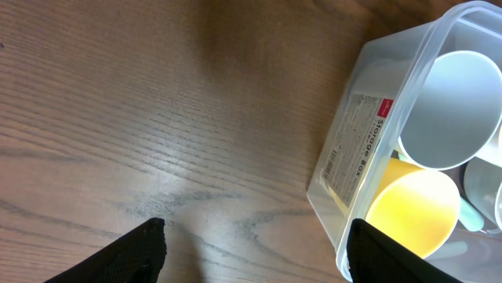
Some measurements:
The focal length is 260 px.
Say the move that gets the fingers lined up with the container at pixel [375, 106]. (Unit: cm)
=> 8.6 centimetres to the right, 1.6 centimetres up
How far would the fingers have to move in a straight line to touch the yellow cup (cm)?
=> roughly 17.1 centimetres
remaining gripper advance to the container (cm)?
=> roughly 10.0 centimetres
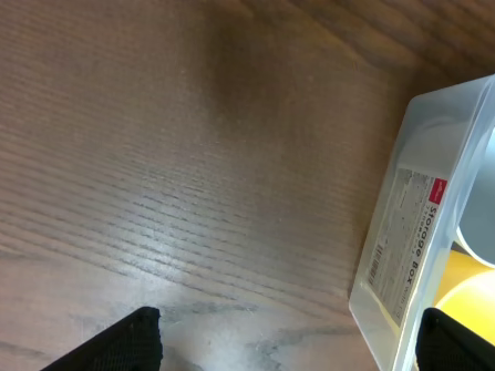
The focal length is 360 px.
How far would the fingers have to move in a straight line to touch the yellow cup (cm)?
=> roughly 15.2 centimetres
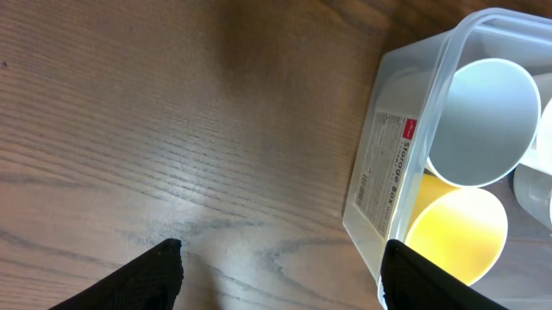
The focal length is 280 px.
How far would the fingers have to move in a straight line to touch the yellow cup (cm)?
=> roughly 17.1 centimetres
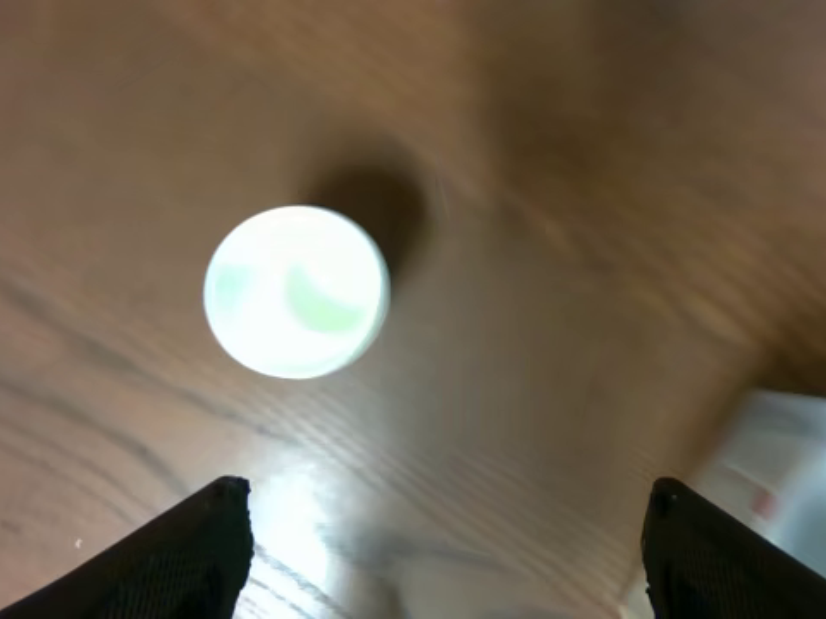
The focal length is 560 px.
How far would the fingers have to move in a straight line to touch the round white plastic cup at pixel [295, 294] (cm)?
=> roughly 23.5 centimetres
